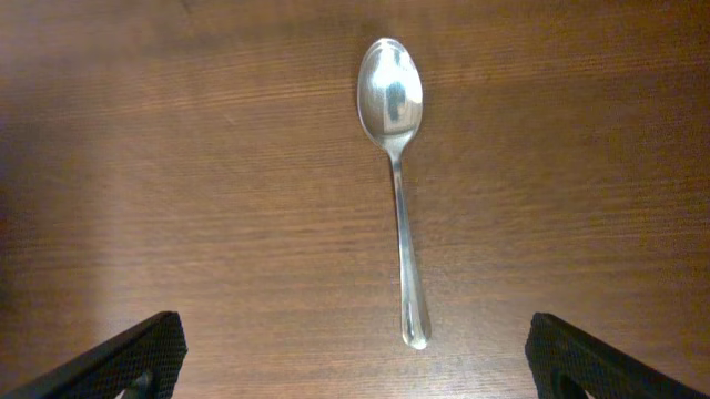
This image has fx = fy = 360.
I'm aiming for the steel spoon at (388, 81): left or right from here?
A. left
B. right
B
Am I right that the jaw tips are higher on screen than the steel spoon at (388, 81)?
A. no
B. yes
A
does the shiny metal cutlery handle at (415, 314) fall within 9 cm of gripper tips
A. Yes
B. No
B
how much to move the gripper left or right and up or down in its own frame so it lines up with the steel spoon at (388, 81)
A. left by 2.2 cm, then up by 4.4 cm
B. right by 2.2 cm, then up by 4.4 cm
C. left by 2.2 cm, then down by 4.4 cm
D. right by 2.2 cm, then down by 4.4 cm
B
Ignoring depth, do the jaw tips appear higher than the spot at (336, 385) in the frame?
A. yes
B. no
A
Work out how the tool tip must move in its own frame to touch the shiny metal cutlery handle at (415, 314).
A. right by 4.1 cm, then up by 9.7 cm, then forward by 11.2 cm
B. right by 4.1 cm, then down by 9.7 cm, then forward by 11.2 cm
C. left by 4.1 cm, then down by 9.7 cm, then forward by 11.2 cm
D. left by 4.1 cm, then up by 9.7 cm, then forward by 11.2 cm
B
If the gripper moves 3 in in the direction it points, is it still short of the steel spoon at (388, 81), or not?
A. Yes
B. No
A
